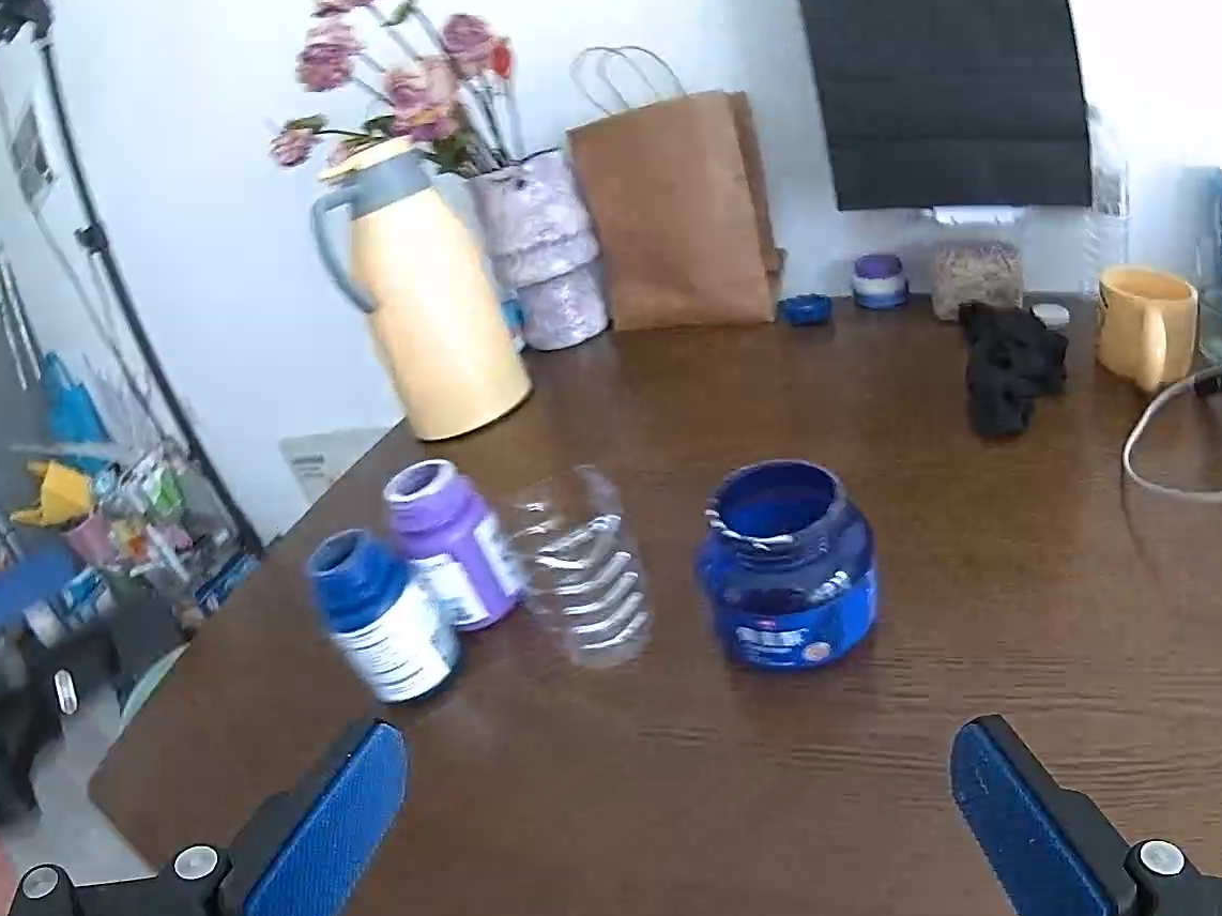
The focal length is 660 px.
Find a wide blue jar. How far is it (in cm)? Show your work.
Location: (787, 567)
Endpoints: (777, 460), (796, 671)
Apparent size = sqrt((796 - 777)^2 + (671 - 460)^2) = 212 px
Physical size: about 10.1 cm
Distance = focal length * physical size / apparent size = 660 * 10.1 / 212 = 31.4 cm
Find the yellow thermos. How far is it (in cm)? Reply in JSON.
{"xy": [428, 300], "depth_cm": 56.7}
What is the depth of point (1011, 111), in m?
0.44
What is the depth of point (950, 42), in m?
0.42
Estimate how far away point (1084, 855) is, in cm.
6.3
